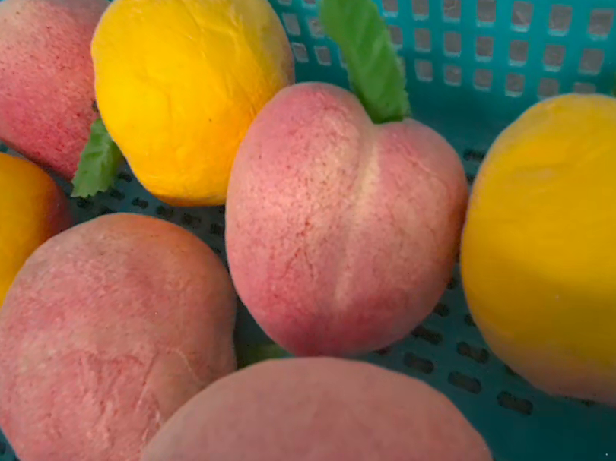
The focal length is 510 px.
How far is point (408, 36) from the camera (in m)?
0.17
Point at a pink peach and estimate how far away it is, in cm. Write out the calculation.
Position in the image: (347, 194)
Endpoints: (230, 182), (449, 277)
Apparent size = √((449 - 230)² + (277 - 182)²) = 239 px
Actual size ≈ 6.4 cm
Distance from the camera = focal length × actual size / apparent size = 510 × 6.4 / 239 = 13.7 cm
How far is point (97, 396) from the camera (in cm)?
13.6
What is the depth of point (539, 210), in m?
0.11
